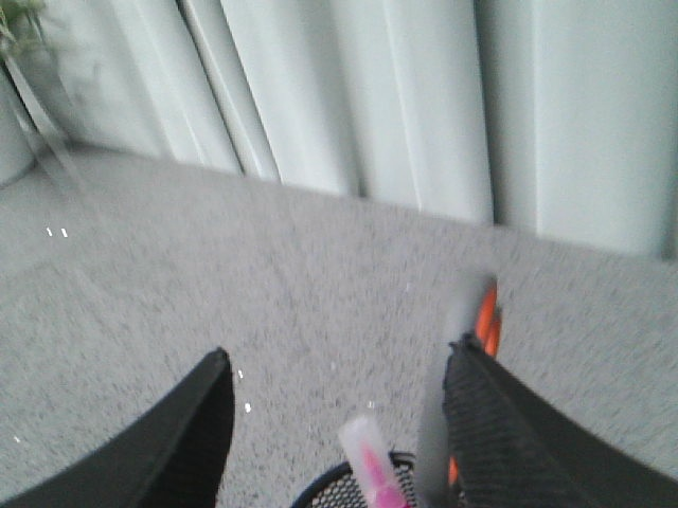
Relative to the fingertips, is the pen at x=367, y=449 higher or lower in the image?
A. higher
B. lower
B
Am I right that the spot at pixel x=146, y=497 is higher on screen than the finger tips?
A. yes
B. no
B
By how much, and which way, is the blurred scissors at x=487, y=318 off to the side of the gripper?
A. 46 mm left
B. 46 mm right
B
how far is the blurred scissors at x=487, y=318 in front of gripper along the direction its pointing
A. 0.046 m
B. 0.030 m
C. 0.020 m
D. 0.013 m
A
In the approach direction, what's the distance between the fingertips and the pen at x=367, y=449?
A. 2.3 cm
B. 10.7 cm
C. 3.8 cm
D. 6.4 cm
D
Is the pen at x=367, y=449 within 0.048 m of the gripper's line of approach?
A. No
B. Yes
A
